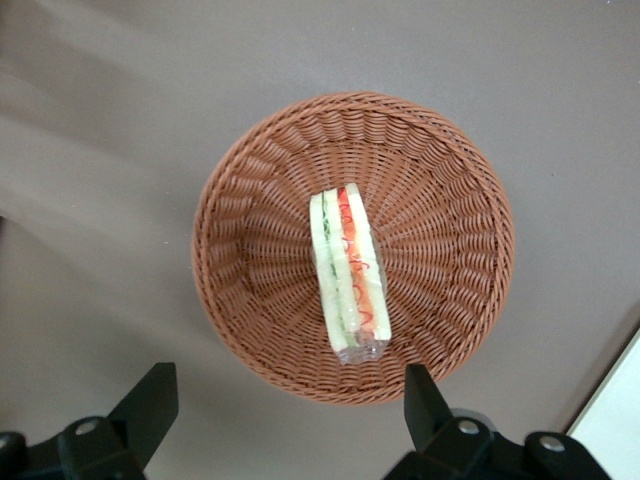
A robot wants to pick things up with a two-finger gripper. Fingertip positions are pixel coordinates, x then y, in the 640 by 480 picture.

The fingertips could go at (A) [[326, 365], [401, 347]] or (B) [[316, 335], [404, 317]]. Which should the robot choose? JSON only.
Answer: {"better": "B", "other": "slips"}

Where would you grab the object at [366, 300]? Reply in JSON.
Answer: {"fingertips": [[301, 284], [398, 256]]}

